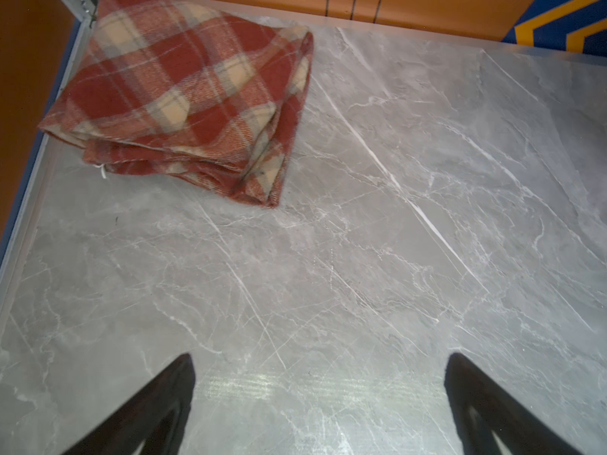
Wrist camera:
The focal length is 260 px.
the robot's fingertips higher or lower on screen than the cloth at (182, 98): Lower.
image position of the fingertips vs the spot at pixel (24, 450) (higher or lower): Higher.
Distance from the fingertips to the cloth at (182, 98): 295 mm.
